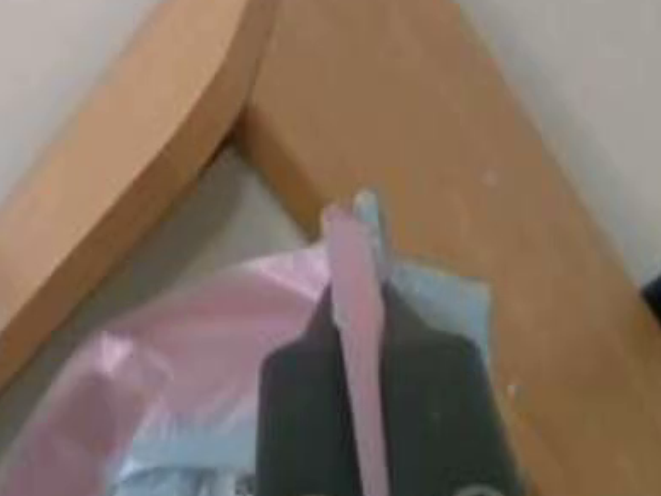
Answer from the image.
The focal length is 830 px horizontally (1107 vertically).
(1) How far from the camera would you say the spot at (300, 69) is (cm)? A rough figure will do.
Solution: 32
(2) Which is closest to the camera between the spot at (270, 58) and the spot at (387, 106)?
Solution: spot at (270, 58)
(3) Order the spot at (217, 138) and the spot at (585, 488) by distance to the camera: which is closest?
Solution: spot at (217, 138)
